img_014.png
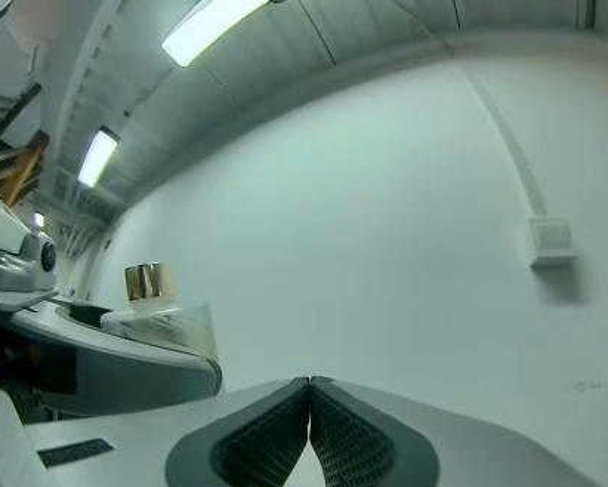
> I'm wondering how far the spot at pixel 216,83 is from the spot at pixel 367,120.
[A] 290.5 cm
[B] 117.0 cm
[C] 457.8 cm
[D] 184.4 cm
[B] 117.0 cm
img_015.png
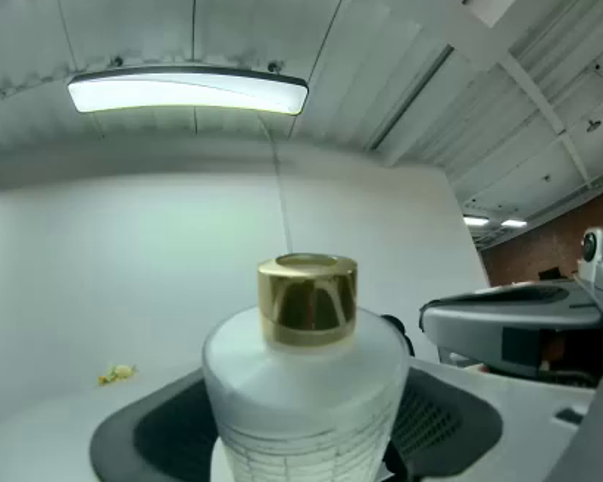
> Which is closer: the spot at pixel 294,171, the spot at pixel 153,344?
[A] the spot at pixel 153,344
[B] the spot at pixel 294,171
[A] the spot at pixel 153,344
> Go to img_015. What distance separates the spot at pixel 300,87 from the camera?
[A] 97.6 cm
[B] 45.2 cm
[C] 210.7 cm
[A] 97.6 cm
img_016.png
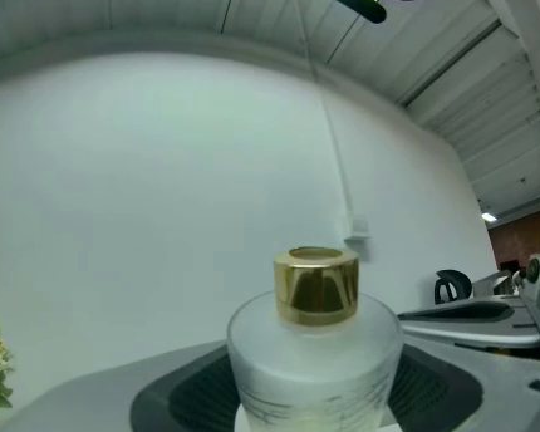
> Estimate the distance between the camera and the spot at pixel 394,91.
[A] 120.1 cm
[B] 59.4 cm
[A] 120.1 cm
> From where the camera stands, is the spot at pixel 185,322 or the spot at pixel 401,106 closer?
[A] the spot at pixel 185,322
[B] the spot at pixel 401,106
[A] the spot at pixel 185,322
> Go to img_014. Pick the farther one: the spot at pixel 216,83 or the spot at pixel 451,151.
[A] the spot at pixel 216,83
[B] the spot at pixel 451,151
[A] the spot at pixel 216,83
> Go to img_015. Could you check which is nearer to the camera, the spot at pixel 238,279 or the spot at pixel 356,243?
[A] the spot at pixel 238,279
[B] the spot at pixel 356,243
[A] the spot at pixel 238,279
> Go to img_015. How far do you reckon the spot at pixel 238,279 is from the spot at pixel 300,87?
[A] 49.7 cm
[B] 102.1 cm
[B] 102.1 cm
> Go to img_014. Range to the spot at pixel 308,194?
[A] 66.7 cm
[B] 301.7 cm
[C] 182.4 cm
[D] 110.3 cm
[A] 66.7 cm
